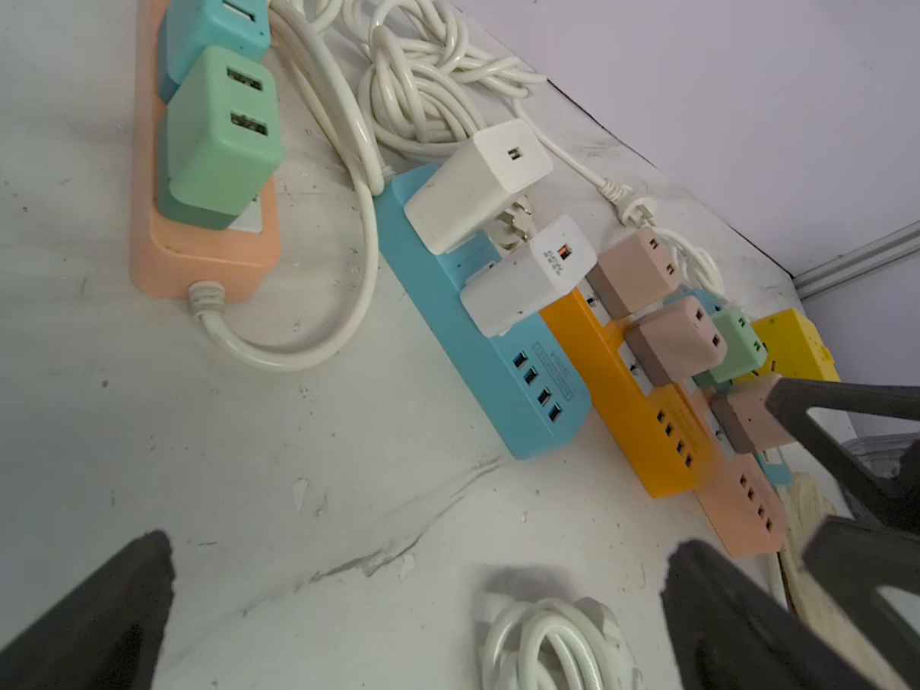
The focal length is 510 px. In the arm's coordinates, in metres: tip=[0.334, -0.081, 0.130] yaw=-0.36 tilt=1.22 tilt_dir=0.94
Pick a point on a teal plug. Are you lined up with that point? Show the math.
Teal plug: pixel (214, 6)
Where the gripper would land, going straight down: (222, 627)
Error right in the image ~ -0.071 m
Error up in the image ~ 0.160 m
Image right, in the arm's axes = (cos(yaw), sin(yaw)) = (cos(-0.36), sin(-0.36)) = (0.936, -0.352)
Image up, in the arm's axes = (-sin(yaw), cos(yaw)) = (0.352, 0.936)
Move = error right * image right + error up * image up = -0.071 * (0.936, -0.352) + 0.160 * (0.352, 0.936) = (-0.010, 0.175) m
Target = tip + move = (0.334, -0.081) + (-0.010, 0.175) = (0.324, 0.094) m
Distance to move = sqrt((-0.010)**2 + 0.175**2) = 0.175 m
Lined up (within 0.02 m)? 0.175 >= 0.02, so no
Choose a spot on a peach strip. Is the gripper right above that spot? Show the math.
Peach strip: pixel (198, 257)
Where the gripper would land, going straight down: (222, 627)
Error right in the image ~ -0.046 m
Error up in the image ~ 0.101 m
Image right, in the arm's axes = (cos(yaw), sin(yaw)) = (cos(-0.36), sin(-0.36)) = (0.936, -0.352)
Image up, in the arm's axes = (-sin(yaw), cos(yaw)) = (0.352, 0.936)
Move = error right * image right + error up * image up = -0.046 * (0.936, -0.352) + 0.101 * (0.352, 0.936) = (-0.008, 0.111) m
Target = tip + move = (0.334, -0.081) + (-0.008, 0.111) = (0.326, 0.030) m
Distance to move = sqrt((-0.008)**2 + 0.111**2) = 0.111 m
Lined up (within 0.02 m)? 0.111 >= 0.02, so no
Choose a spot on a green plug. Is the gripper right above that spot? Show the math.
Green plug: pixel (221, 135)
Where the gripper would land, going straight down: (222, 627)
Error right in the image ~ -0.055 m
Error up in the image ~ 0.111 m
Image right, in the arm's axes = (cos(yaw), sin(yaw)) = (cos(-0.36), sin(-0.36)) = (0.936, -0.352)
Image up, in the arm's axes = (-sin(yaw), cos(yaw)) = (0.352, 0.936)
Move = error right * image right + error up * image up = -0.055 * (0.936, -0.352) + 0.111 * (0.352, 0.936) = (-0.012, 0.123) m
Target = tip + move = (0.334, -0.081) + (-0.012, 0.123) = (0.322, 0.042) m
Distance to move = sqrt((-0.012)**2 + 0.123**2) = 0.124 m
Lined up (within 0.02 m)? 0.124 >= 0.02, so no
